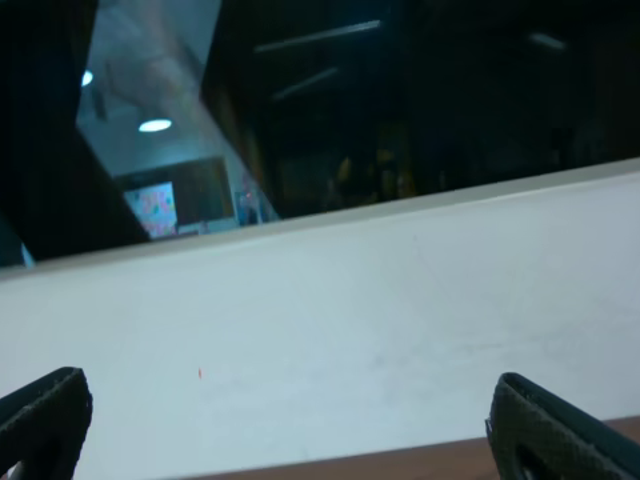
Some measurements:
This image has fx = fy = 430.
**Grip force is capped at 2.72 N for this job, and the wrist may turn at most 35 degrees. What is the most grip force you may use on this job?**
2.72 N

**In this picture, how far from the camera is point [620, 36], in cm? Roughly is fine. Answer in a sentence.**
In this image, the depth of point [620, 36] is roughly 67 centimetres.

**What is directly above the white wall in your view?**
Dark glass with reflections in it is directly above the white wall.

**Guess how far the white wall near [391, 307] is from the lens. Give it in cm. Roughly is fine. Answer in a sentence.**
The white wall near [391, 307] has a depth from the camera of 66 centimetres.

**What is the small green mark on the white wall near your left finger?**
The small mark is red, not green.

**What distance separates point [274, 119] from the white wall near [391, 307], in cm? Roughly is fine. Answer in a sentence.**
The actual distance between point [274, 119] and the white wall near [391, 307] is close to 34 centimetres.

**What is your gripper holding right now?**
Nothing; the gripper is open and empty.

